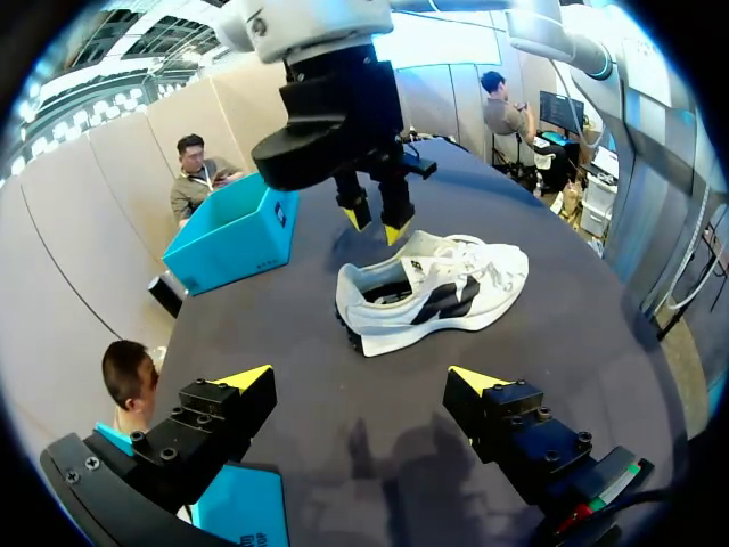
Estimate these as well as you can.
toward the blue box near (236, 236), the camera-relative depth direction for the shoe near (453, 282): farther
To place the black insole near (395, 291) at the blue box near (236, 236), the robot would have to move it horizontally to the left in the image.
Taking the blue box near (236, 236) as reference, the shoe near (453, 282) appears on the right side in the photo.
